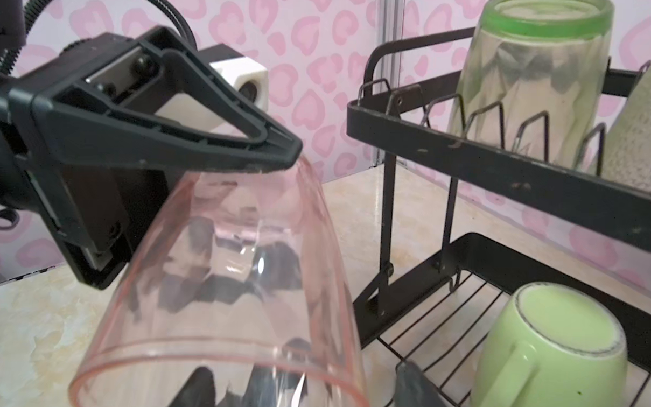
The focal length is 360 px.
The distance from the camera to the spot at column 438, row 29 is 62.6 centimeters.
The actual distance between the spot at column 70, row 76 and the spot at column 13, row 365 is close to 39.6 centimeters.
From the viewpoint of this photo, the spot at column 99, row 75 is 11.6 centimeters away.
